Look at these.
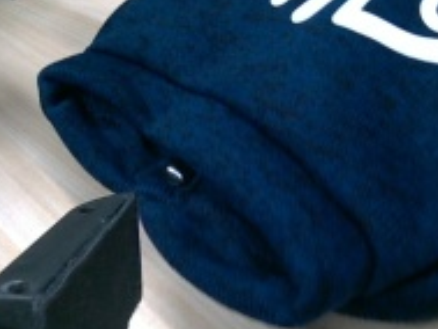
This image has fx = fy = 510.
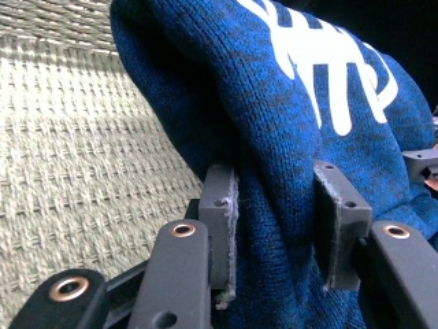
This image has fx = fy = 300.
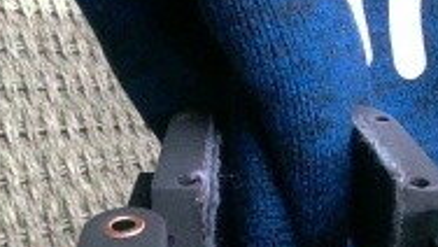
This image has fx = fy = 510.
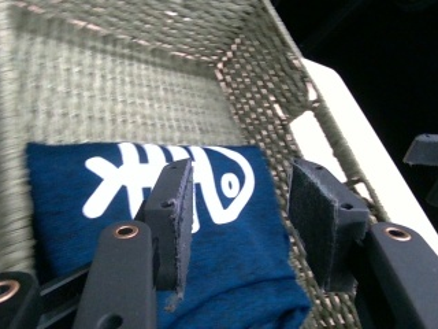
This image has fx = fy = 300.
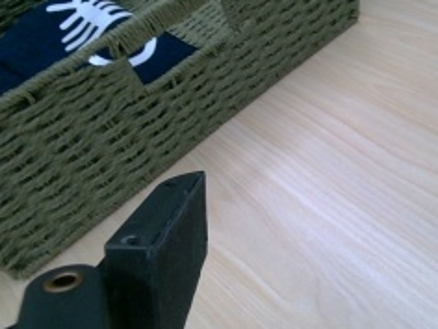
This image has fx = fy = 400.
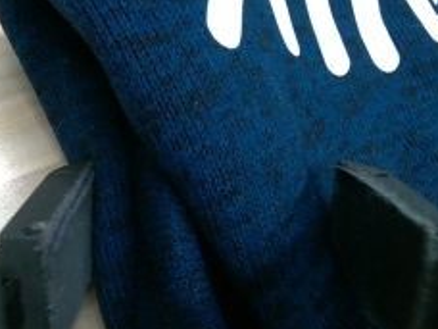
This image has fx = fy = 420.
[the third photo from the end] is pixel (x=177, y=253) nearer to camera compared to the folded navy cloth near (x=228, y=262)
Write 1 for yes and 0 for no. 1
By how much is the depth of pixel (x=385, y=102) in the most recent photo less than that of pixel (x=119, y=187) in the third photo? 15.2 centimetres.
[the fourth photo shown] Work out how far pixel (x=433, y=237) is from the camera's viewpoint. 60.7 centimetres.
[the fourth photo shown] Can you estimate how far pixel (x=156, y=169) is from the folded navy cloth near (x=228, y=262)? 8.3 centimetres.
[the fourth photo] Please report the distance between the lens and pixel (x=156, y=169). 20.8 centimetres.
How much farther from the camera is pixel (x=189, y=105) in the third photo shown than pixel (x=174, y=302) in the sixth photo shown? 3.6 centimetres.
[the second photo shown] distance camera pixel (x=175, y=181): 32.3 centimetres.
